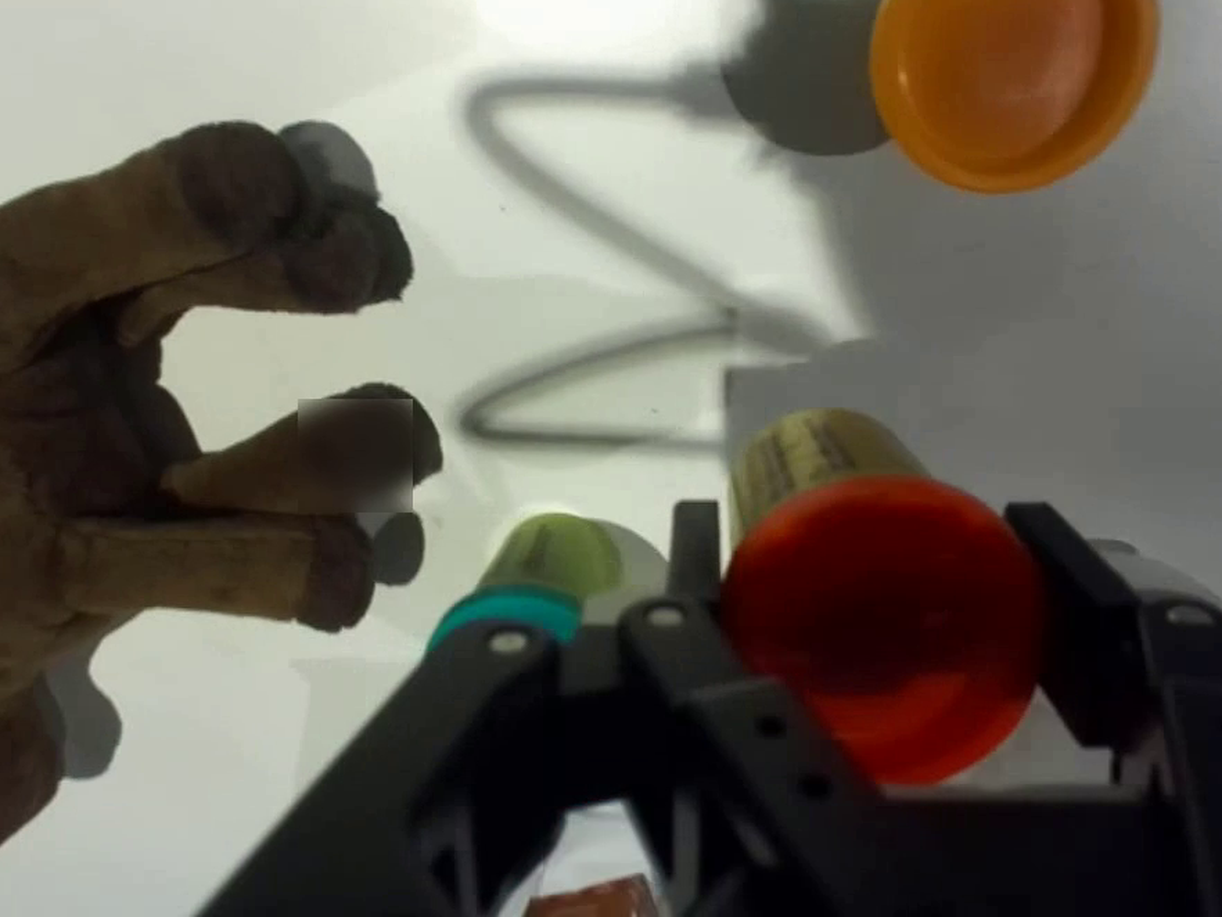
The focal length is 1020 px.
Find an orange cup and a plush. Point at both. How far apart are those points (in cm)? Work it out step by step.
Orange cup: at (1012, 63), depth ≈ 18.9 cm
Plush: at (63, 520), depth ≈ 24.8 cm
Offset in the image plane ≈ 23.0 cm
Depth offset = 24.8 - 18.9 = 5.9 cm
Distance = √(offset in the image plane² + depth offset²) = √(23.0² + 5.9²) = 23.7 cm
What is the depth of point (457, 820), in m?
0.09
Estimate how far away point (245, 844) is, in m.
0.37
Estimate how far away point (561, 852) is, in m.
0.34
